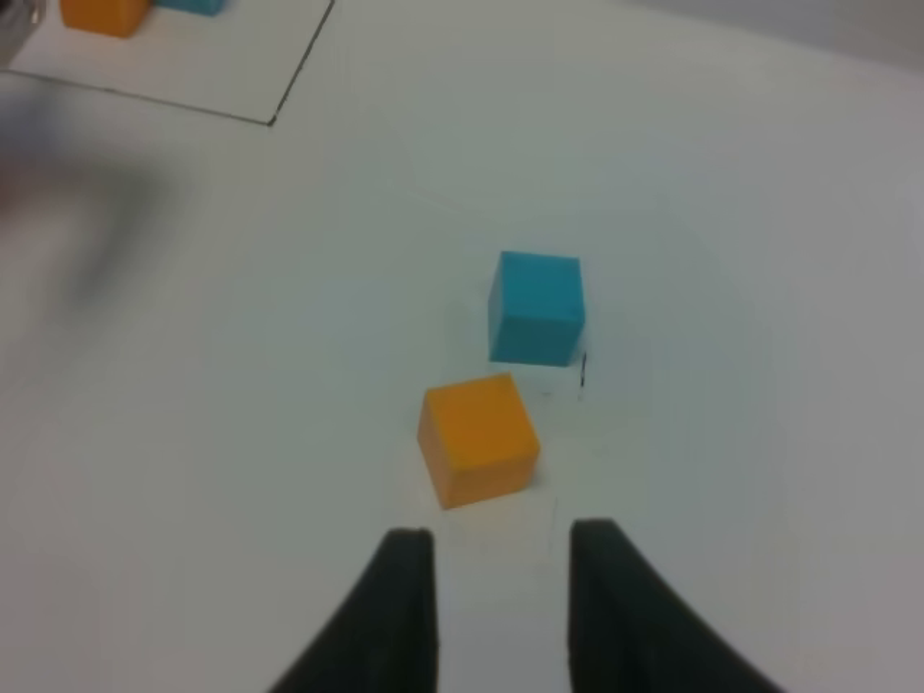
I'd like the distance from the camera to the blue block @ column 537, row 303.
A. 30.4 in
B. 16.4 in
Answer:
B
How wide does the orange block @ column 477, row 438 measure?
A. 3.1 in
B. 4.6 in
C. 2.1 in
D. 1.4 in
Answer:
C
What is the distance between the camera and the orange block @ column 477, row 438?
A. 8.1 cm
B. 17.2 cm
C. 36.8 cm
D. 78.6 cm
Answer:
C
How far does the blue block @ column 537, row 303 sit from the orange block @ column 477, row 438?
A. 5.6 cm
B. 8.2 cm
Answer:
B
